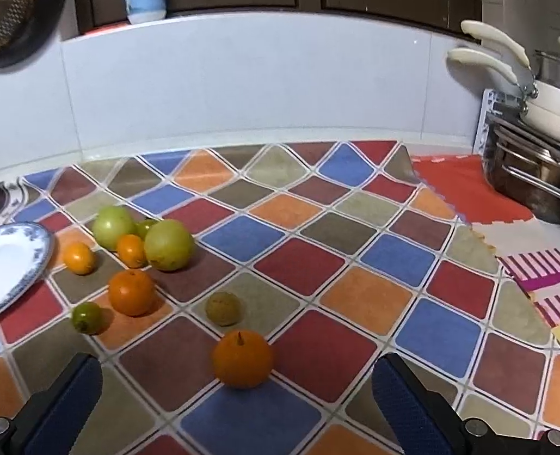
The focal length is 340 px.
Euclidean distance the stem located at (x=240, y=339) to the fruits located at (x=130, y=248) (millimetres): 166
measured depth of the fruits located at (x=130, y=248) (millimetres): 306
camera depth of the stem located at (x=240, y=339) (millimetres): 205
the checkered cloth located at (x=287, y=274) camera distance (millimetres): 317
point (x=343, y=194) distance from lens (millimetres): 458
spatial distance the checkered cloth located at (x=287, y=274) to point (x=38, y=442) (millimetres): 273
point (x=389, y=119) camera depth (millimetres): 542
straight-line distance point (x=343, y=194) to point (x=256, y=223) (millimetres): 140
